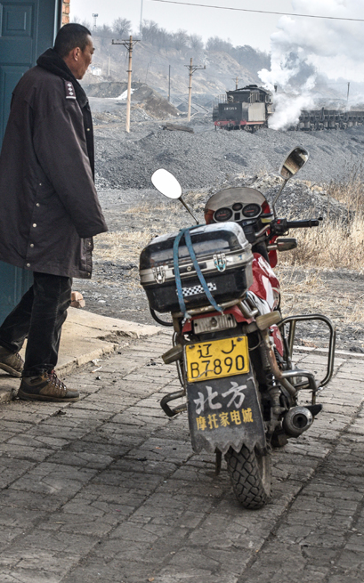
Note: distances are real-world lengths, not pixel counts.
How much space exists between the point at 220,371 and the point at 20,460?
4.53 feet

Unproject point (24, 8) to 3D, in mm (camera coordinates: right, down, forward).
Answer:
(-1178, -2114, 6343)

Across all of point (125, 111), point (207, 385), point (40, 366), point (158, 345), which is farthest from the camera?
point (125, 111)

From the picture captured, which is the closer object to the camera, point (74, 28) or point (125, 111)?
point (74, 28)

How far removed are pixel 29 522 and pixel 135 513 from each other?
49 centimetres

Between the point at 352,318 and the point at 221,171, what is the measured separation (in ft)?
112

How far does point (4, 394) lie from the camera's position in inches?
224

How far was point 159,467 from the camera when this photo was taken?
467 cm

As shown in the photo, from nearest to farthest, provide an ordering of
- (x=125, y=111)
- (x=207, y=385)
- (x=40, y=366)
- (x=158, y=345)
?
(x=207, y=385)
(x=40, y=366)
(x=158, y=345)
(x=125, y=111)

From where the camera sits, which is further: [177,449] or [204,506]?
[177,449]

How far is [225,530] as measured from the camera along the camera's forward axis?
388 centimetres

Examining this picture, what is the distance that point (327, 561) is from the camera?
11.8 ft

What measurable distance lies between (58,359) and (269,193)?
51.8 feet

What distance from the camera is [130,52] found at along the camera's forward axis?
5974 centimetres

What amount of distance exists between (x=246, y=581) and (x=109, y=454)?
5.21 ft

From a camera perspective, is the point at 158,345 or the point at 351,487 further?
the point at 158,345

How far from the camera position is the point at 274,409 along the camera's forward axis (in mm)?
4228

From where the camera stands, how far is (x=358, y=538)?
384 cm

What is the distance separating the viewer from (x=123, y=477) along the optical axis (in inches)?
177

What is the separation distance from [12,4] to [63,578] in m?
4.49

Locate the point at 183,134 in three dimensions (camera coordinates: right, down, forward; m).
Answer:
(0.10, -9.05, 49.35)

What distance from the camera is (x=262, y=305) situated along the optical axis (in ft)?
13.6

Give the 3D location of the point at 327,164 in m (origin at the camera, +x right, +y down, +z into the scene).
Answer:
(8.60, -7.54, 50.71)
